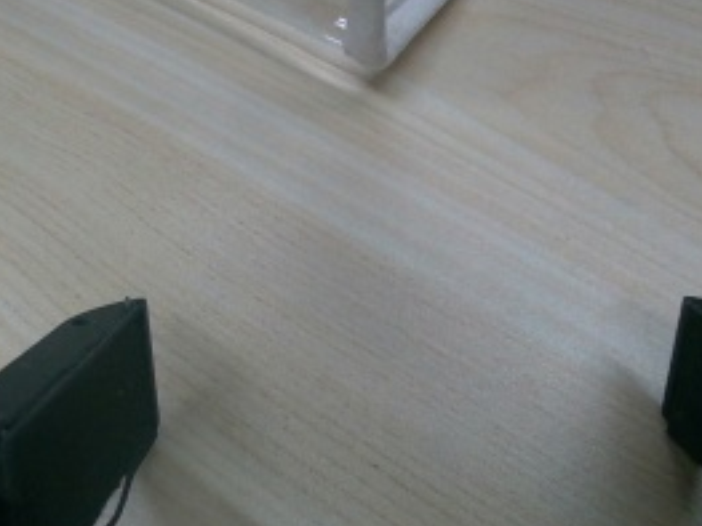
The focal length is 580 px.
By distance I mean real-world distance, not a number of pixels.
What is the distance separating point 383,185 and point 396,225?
1.1 centimetres

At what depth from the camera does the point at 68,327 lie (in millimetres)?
76

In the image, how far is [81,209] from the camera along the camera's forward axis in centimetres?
12.4

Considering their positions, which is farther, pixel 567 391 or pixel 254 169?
pixel 254 169

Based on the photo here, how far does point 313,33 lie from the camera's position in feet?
0.489

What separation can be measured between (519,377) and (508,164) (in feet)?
0.159

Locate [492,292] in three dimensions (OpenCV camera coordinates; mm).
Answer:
(27, 6, 111)

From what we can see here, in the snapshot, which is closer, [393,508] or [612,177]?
[393,508]

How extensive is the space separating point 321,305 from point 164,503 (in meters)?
0.044

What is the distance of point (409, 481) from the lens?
9.5 cm

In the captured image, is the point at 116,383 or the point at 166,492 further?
the point at 166,492

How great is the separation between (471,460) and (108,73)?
0.404 ft

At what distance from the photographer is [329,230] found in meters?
0.120

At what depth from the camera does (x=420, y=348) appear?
10.6cm

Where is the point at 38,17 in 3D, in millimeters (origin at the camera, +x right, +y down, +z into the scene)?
(-83, -65, 157)

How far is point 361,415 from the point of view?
10.0cm

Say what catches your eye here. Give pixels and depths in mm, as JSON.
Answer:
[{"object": "bag", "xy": [375, 22], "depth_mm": 122}]

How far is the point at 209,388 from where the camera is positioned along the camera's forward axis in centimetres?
10.4
